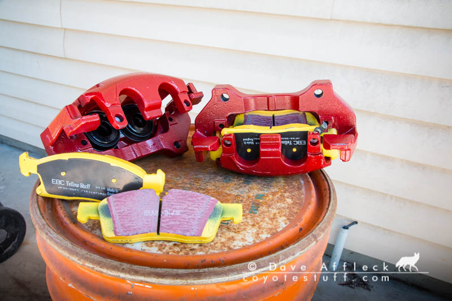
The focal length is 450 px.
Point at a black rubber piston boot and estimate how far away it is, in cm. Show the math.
Location: (103, 134)
Opposite edges: (99, 110), (105, 149)
Span in pixels = sqrt((105 - 99)**2 + (149 - 110)**2) = 39 px
Physical span ~ 5.4 cm
Depth = focal length * physical span / span in pixels = 450 * 5.4 / 39 = 62.3 cm
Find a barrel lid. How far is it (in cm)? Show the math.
Location: (231, 242)
Opposite edges: (35, 217), (333, 204)
Span in pixels = sqrt((333 - 35)**2 + (217 - 204)**2) = 298 px
Physical span ~ 34.9 cm
Depth = focal length * physical span / span in pixels = 450 * 34.9 / 298 = 52.7 cm
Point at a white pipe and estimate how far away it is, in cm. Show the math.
Location: (339, 246)
Opposite edges: (330, 270), (353, 221)
Span in pixels = sqrt((353 - 330)**2 + (270 - 221)**2) = 54 px
Physical span ~ 11.7 cm
Depth = focal length * physical span / span in pixels = 450 * 11.7 / 54 = 97.5 cm
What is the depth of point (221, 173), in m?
0.622
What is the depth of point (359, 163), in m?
0.880
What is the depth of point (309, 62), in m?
0.845
